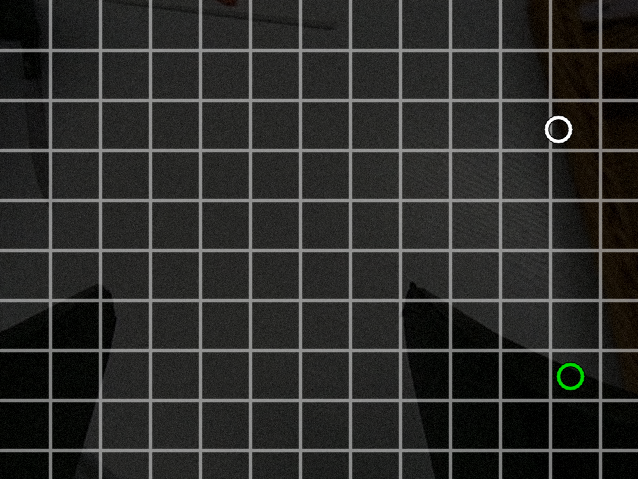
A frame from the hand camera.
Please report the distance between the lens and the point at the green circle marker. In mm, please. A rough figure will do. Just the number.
91
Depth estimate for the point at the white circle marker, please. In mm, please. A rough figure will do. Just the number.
318
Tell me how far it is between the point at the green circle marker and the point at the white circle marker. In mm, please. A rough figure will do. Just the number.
261
